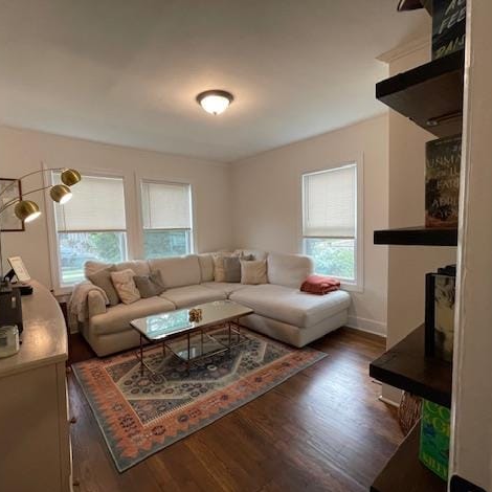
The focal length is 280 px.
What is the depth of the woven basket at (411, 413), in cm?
175.7
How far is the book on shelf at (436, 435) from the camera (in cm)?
72.4
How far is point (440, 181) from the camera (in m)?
0.65
